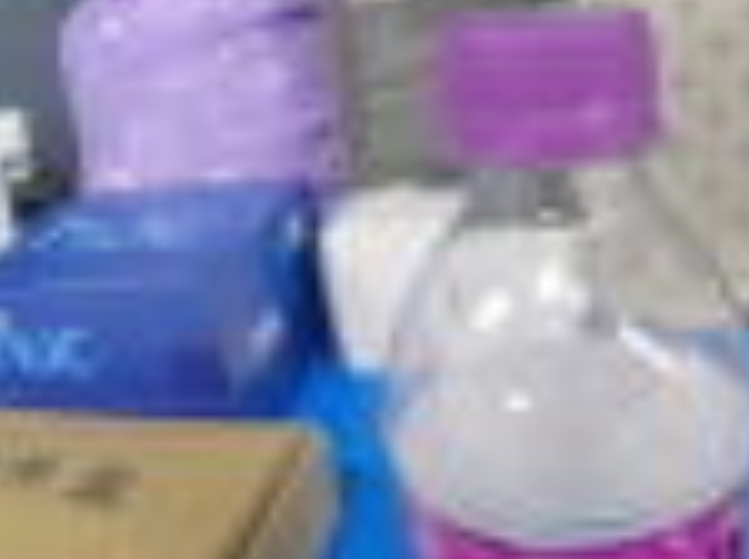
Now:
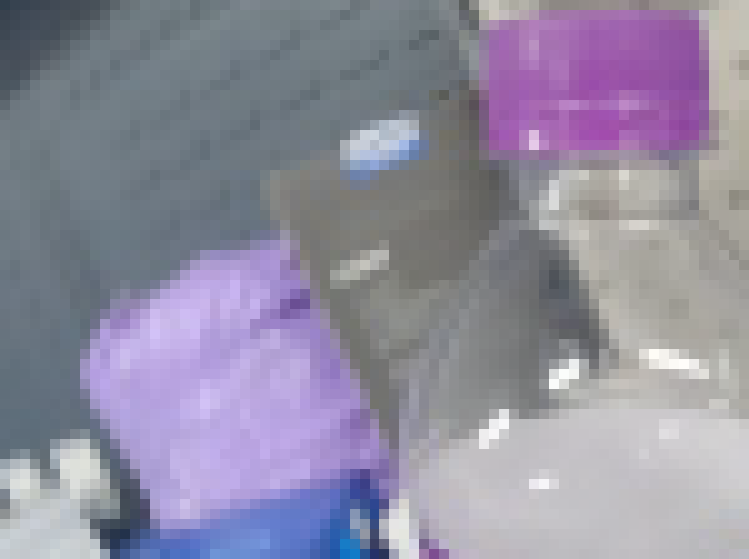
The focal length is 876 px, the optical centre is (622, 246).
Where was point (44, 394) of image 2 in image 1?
out of view
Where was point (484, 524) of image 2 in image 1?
moved
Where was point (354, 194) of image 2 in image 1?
out of view
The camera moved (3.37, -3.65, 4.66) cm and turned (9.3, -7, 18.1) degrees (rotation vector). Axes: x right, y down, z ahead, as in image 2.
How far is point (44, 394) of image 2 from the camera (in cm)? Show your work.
Match in image 1: out of view, so can't triangulate
Depth by eye ≈ 86.9 cm
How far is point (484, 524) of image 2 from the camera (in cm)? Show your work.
Match in image 1: it moved, so can't triangulate
Depth by eye ≈ 9.6 cm
